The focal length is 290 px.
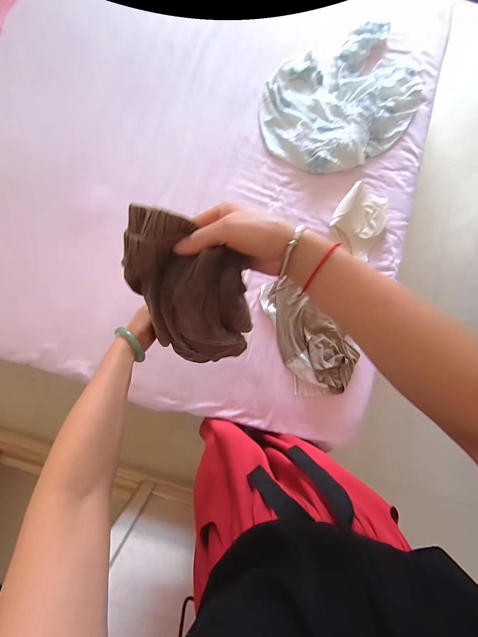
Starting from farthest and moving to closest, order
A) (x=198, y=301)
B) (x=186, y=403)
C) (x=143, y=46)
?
(x=143, y=46) > (x=186, y=403) > (x=198, y=301)

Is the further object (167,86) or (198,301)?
(167,86)

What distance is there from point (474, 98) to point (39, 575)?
8.209ft

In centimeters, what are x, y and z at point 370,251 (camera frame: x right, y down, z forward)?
(40.5, -20.8, 89.7)

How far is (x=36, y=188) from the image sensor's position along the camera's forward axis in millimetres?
880

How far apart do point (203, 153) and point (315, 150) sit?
351 mm

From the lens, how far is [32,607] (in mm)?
199

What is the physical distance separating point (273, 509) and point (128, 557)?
56.3 cm

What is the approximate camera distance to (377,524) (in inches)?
16.59

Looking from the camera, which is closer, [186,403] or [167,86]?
[186,403]

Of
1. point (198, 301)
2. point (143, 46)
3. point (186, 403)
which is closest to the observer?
point (198, 301)

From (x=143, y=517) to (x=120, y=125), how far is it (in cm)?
125.6

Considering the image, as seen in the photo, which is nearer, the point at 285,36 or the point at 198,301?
the point at 198,301

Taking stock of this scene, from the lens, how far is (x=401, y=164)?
94.0cm

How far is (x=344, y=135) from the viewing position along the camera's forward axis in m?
0.90

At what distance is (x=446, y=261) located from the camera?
4.691 feet

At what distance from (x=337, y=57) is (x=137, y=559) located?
159.9cm

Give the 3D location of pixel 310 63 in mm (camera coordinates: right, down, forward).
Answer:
(231, -825, 938)

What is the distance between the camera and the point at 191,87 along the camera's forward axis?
97.5cm

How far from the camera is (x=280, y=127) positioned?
36.34 inches

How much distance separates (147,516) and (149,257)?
995 mm

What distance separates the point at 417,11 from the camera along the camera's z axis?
100.9 cm

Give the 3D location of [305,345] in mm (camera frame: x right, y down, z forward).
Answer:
(194, 77, 842)
